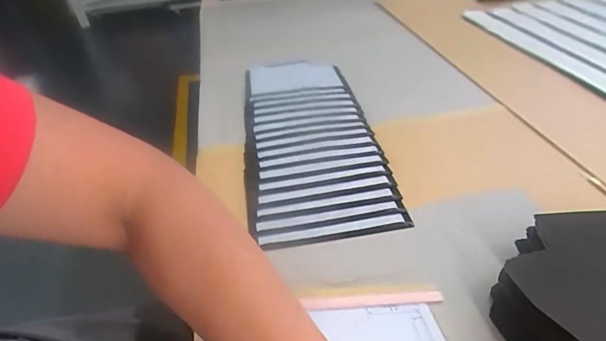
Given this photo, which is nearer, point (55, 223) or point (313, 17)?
point (55, 223)

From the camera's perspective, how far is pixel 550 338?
0.28 metres

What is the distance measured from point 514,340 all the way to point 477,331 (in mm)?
28

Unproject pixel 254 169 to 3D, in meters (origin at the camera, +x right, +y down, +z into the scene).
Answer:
(-0.060, -0.001, 0.503)

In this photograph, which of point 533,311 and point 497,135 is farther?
point 497,135

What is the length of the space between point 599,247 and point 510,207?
91 millimetres

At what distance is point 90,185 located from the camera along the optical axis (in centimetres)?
25.7

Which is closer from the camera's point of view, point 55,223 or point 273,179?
point 55,223

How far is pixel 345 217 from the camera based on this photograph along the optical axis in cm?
43.6

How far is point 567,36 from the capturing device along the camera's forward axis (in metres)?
0.50

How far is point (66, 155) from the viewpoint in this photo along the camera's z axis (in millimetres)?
250

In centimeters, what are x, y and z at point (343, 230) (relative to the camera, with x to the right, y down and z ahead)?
(4.2, 6.3, 42.2)

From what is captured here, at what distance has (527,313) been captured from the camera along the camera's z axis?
11.76 inches

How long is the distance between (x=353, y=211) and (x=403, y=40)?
588mm

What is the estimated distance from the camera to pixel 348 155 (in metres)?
0.51

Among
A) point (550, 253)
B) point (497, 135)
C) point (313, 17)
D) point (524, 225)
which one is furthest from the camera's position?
point (313, 17)

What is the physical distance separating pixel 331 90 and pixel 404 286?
0.37 metres

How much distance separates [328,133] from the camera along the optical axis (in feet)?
1.80

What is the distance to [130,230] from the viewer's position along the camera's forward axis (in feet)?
0.91

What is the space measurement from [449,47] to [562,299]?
832mm

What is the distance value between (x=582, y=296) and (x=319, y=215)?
0.784ft

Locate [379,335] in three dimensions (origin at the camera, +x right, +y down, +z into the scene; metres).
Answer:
(0.062, 0.134, 0.330)

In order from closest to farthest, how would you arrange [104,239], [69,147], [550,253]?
[69,147]
[104,239]
[550,253]
